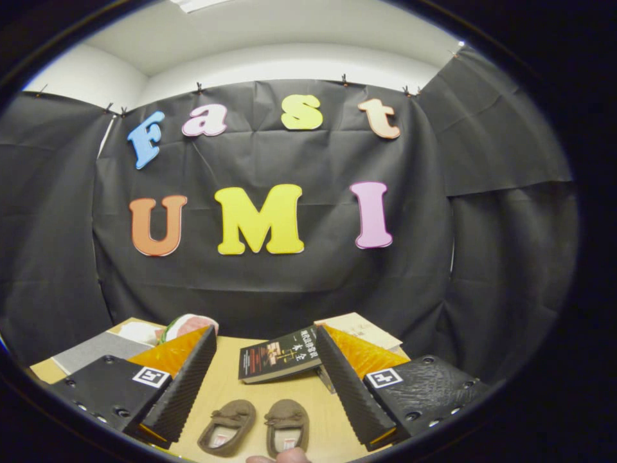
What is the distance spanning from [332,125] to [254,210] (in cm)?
58.1

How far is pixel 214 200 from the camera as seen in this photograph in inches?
31.29

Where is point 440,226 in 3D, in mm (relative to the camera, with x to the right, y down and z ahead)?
(639, -29, 840)

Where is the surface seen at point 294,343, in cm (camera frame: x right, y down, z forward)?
(-2.6, 36.4, 50.7)

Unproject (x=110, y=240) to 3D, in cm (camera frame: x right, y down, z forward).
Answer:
(-99.7, 4.6, 68.6)

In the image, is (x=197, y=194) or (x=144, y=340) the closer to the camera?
(x=144, y=340)

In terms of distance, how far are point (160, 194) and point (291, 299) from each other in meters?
0.81

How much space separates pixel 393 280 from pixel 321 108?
0.97m

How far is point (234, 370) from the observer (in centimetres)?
45.5

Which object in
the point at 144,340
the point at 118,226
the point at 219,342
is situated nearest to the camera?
the point at 144,340

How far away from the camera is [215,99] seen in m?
0.78

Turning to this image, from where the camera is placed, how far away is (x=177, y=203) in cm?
78.1

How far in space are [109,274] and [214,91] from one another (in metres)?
1.28

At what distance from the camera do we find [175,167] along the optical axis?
0.78 metres

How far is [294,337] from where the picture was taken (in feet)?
1.77

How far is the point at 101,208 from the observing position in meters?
0.68

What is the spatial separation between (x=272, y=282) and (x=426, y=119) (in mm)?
1253

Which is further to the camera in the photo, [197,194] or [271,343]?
[197,194]

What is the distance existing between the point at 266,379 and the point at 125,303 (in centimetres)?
89.6

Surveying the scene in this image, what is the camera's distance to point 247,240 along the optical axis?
0.80m

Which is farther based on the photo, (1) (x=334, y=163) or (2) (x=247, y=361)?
(1) (x=334, y=163)

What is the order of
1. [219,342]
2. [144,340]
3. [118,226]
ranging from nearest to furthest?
[144,340] → [219,342] → [118,226]

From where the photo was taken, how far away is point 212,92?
30.25 inches
